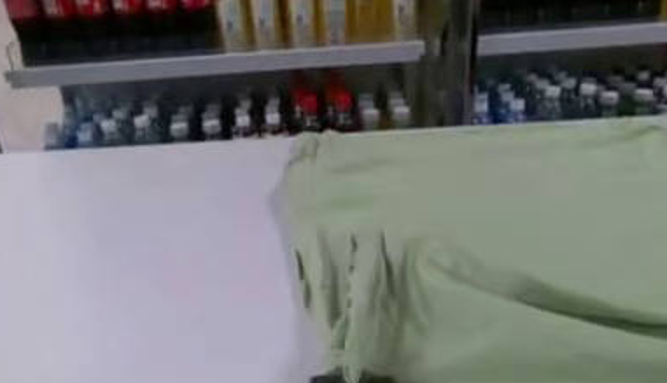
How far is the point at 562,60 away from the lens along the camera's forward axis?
61.38 inches

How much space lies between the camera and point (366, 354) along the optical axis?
0.247m

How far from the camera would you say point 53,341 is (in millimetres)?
251

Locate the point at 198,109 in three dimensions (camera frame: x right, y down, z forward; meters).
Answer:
(-0.334, -0.200, 1.441)

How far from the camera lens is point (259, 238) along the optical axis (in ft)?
1.097

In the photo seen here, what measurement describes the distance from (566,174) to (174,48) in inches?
40.43

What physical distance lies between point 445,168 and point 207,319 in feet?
0.735

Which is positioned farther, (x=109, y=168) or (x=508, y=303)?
(x=109, y=168)

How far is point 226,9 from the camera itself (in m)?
1.233

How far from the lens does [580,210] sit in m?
0.358

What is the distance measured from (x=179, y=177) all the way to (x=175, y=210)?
0.184 feet

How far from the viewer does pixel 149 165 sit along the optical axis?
448 millimetres

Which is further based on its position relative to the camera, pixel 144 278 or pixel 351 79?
pixel 351 79

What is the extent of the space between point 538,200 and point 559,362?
0.480 feet

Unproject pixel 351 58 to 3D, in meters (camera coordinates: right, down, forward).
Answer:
(0.036, -0.278, 1.256)

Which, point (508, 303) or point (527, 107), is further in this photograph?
point (527, 107)

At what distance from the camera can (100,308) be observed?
274 millimetres

